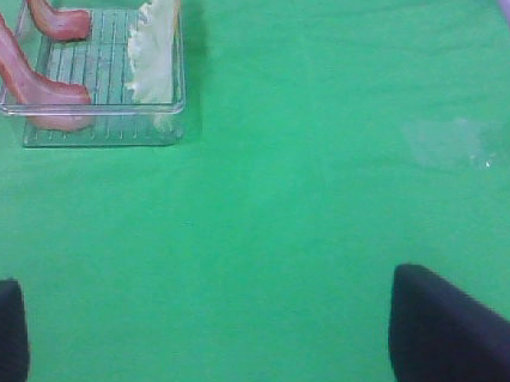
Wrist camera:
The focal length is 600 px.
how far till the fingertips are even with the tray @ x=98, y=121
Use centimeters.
33.1 centimetres
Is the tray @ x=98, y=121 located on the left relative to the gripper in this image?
Yes
